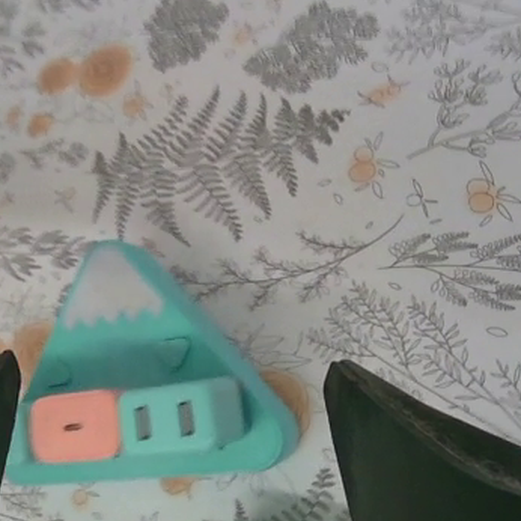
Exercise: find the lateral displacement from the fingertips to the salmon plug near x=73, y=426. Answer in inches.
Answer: 1.6 in left.
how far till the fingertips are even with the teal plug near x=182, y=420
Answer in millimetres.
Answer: About 25 mm.
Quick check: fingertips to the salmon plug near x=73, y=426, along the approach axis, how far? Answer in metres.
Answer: About 0.033 m.
